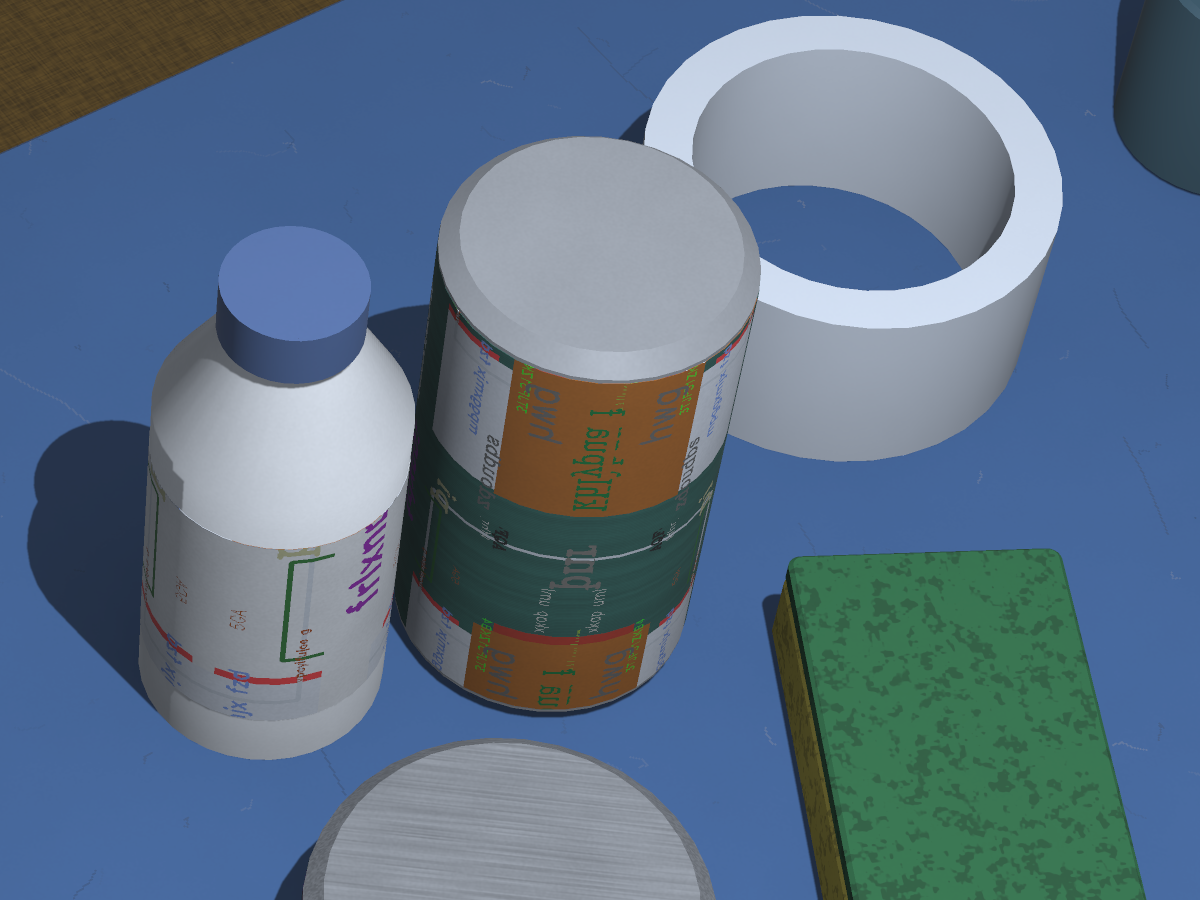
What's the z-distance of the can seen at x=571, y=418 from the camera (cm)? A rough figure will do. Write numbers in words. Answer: Eighty-two centimetres.
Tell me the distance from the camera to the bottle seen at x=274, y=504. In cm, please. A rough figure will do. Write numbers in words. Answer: Eighty-two centimetres.
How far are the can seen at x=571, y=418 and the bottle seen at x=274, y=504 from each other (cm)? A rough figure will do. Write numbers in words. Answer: Six centimetres.
